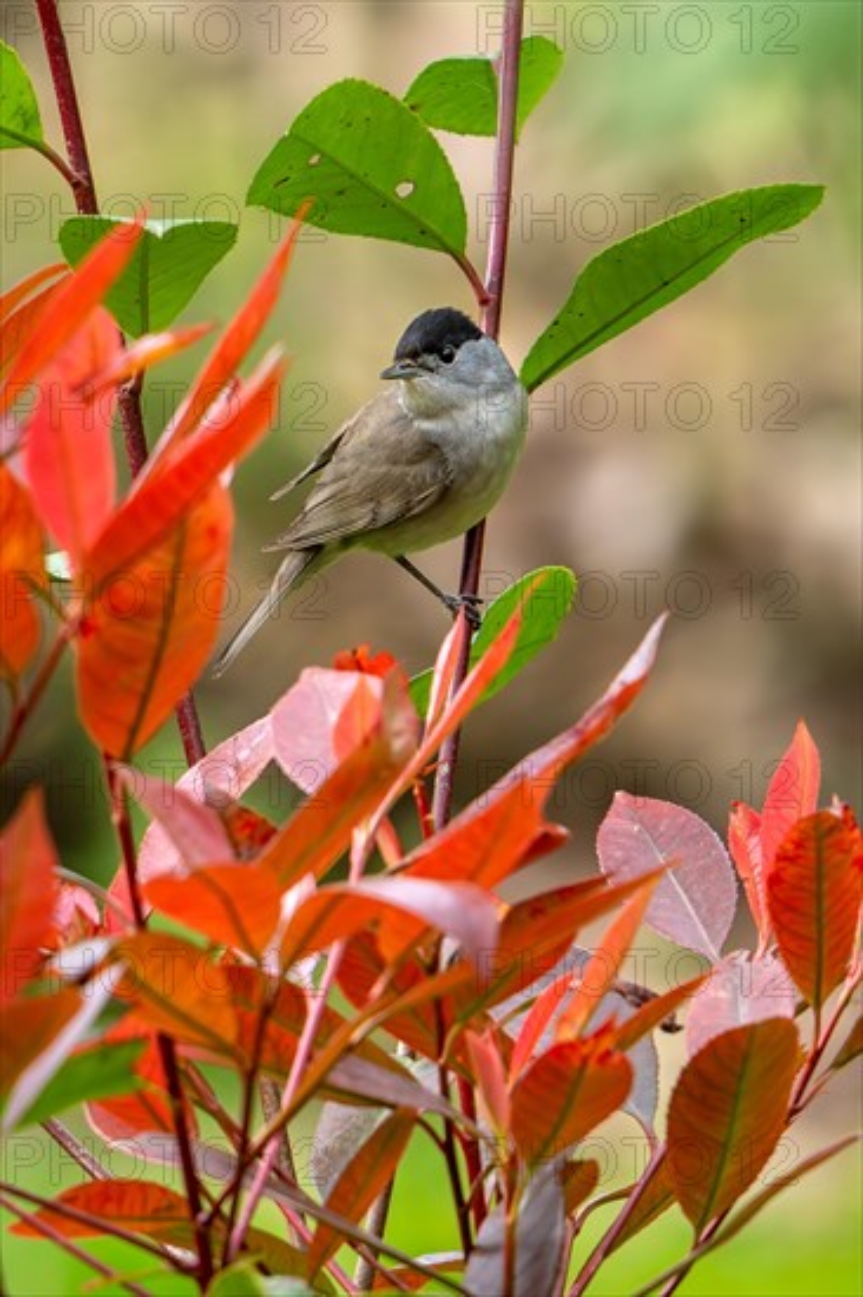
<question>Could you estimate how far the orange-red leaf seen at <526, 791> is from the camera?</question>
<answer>75.8 cm</answer>
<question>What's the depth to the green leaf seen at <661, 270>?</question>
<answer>95.6 cm</answer>
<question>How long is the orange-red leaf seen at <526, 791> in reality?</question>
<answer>8.4 cm</answer>
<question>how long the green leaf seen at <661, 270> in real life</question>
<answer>11.1 cm</answer>
